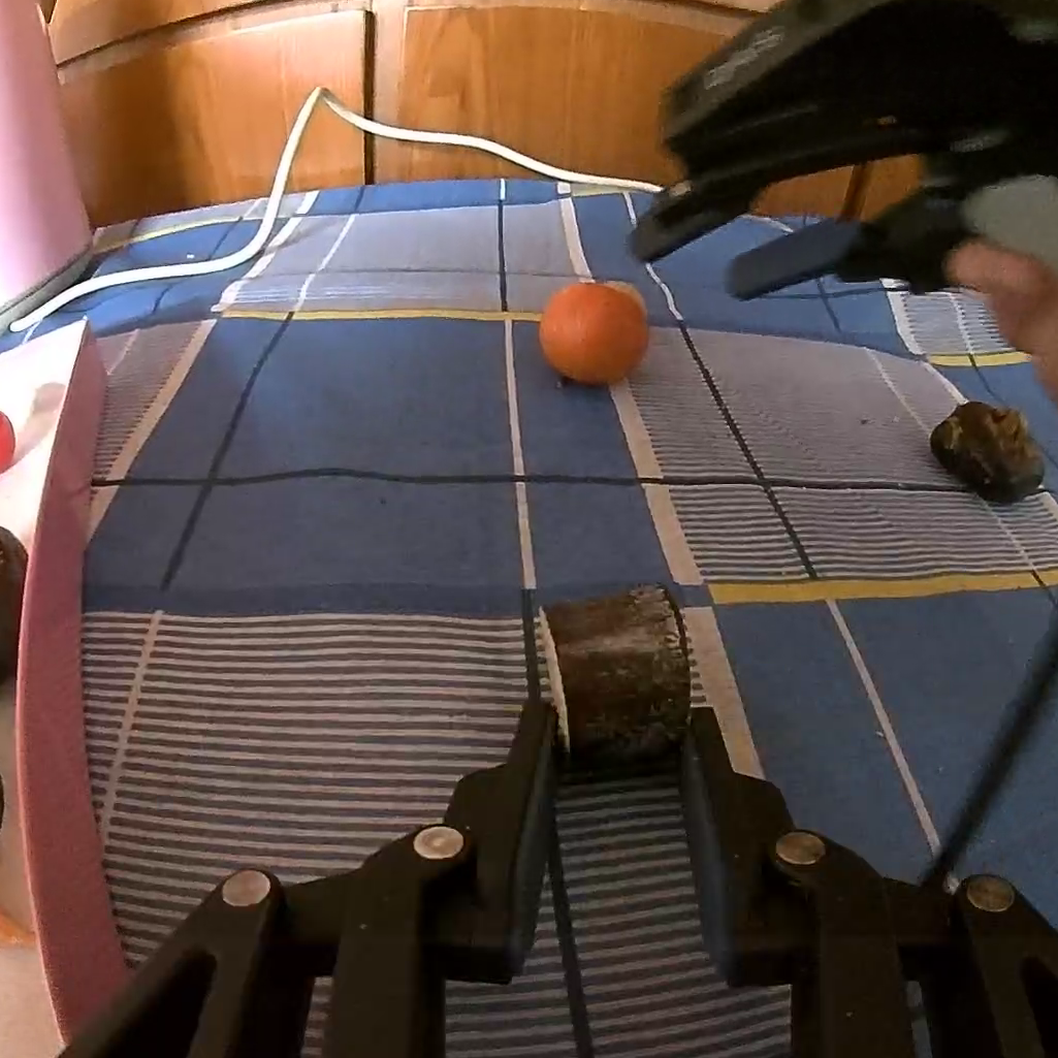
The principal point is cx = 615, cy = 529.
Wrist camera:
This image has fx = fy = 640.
**Give me the signed offset of the dark brown cylinder from the camera along each of the axes x right, y up, z backward, in mm.**
(1, -19, -107)

